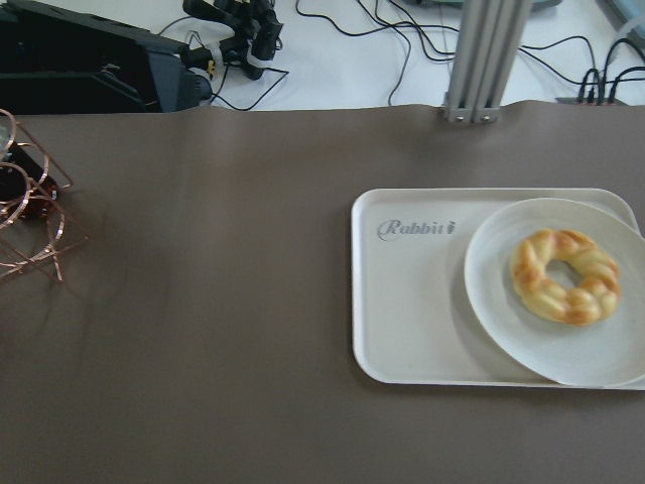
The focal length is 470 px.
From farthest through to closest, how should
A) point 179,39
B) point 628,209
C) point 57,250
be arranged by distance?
point 179,39 → point 57,250 → point 628,209

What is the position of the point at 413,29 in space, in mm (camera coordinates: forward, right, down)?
(854, 165, -392)

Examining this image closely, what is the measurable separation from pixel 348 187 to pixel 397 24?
462mm

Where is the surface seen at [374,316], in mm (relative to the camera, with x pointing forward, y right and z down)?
(485, 53, 74)

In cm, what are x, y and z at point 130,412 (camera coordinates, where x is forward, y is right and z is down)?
(45.6, -18.8, 16.4)

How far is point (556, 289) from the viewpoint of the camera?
454mm

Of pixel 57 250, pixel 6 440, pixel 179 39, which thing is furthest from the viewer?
pixel 179 39

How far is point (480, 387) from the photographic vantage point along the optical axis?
0.445m

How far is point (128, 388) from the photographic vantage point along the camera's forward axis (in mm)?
468

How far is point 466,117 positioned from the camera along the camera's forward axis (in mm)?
592

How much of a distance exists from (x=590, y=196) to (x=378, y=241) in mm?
245

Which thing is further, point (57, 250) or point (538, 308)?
point (57, 250)

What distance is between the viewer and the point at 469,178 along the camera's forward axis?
1.835 ft

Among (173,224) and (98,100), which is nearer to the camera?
(173,224)

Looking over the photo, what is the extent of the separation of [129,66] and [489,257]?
0.570 m

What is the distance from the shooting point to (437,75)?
2.610 ft

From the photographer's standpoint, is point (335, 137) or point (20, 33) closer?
point (335, 137)

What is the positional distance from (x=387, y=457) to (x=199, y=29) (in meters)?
0.823

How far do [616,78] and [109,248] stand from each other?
74.8 cm

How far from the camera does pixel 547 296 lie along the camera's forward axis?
1.482ft

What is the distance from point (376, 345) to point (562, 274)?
8.18 inches

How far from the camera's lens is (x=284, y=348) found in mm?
477

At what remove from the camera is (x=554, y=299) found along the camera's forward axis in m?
0.450
